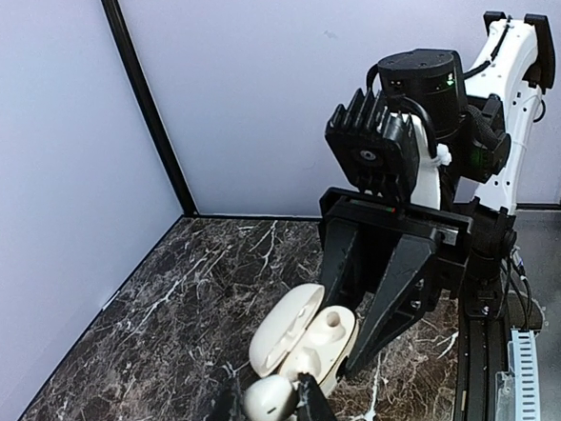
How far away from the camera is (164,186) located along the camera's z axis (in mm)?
891

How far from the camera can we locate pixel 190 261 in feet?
2.38

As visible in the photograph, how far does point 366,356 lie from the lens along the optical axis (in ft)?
0.50

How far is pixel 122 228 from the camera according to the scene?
2.456ft

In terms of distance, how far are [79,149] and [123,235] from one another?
244 millimetres

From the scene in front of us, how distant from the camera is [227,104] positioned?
742 millimetres

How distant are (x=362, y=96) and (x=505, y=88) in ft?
0.83

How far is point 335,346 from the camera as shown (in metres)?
0.14

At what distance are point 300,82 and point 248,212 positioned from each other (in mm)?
413

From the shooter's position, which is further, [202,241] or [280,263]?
[202,241]

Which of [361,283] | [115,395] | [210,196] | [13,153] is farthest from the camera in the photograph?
[210,196]

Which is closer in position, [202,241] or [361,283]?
[361,283]

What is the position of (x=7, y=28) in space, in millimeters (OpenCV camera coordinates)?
(-542, -374, 420)

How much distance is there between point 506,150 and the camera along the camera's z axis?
0.25 m

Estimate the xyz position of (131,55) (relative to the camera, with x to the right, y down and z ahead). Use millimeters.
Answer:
(-382, -406, 726)

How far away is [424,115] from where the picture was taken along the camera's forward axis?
0.14 meters

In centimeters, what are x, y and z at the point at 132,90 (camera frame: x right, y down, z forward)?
(-38.8, -32.2, 76.7)

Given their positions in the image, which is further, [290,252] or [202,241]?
[202,241]

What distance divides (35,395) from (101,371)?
19.8cm

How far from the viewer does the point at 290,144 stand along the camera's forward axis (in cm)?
74.6

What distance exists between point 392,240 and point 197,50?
26.95 inches

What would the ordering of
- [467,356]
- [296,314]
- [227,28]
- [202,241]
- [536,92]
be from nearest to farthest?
[296,314] < [536,92] < [467,356] < [227,28] < [202,241]

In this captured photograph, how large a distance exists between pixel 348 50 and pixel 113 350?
0.74 meters
